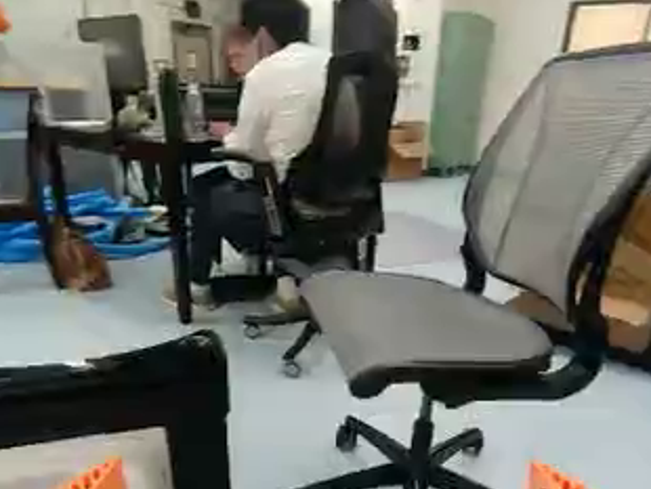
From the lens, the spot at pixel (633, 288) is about 2.1 m away.
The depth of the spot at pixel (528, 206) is 1.1 m.
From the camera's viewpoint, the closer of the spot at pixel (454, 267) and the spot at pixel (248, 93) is the spot at pixel (248, 93).
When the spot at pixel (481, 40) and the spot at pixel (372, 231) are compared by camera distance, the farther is the spot at pixel (481, 40).
